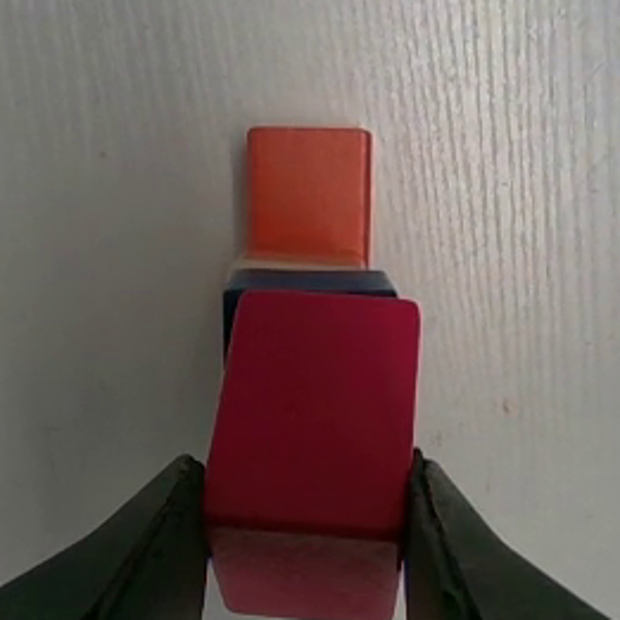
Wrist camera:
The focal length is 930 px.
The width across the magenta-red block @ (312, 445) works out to 0.03 metres.
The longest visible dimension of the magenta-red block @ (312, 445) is 0.06 metres.
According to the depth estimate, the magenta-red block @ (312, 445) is 0.14 metres from the camera.
